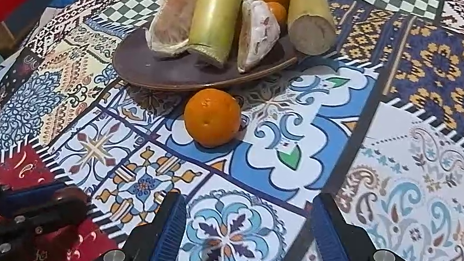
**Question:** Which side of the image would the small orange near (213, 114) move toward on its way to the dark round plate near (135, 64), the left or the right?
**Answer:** Left.

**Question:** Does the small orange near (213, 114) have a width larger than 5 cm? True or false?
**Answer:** False.

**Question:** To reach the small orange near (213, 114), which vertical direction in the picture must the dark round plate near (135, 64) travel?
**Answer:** Down.

